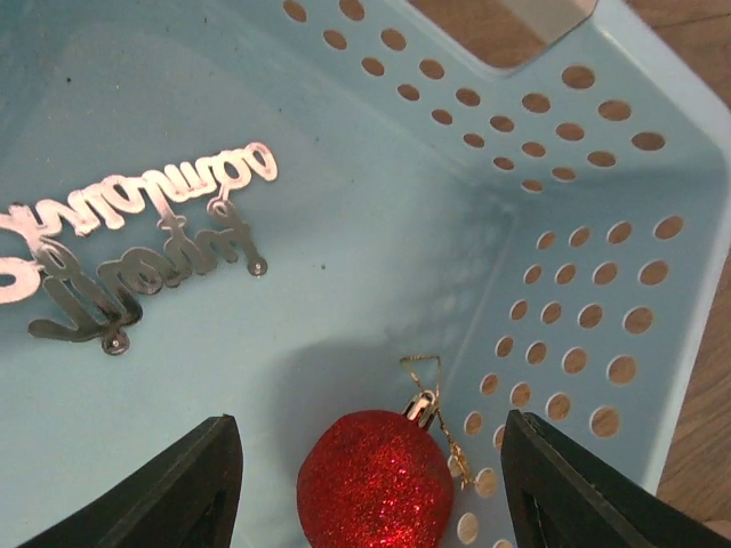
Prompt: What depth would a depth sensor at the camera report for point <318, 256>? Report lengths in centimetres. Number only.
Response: 16.3

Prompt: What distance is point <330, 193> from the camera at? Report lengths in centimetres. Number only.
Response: 16.5

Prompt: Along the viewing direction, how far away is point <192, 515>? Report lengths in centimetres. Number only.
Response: 7.5

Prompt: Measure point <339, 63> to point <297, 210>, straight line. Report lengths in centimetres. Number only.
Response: 5.3

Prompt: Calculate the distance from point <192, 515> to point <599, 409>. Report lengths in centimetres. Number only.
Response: 10.5

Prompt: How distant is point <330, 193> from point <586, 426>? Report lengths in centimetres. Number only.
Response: 11.2

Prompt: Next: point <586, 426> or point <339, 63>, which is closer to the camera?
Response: point <586, 426>

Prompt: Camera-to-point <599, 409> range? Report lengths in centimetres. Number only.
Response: 12.3

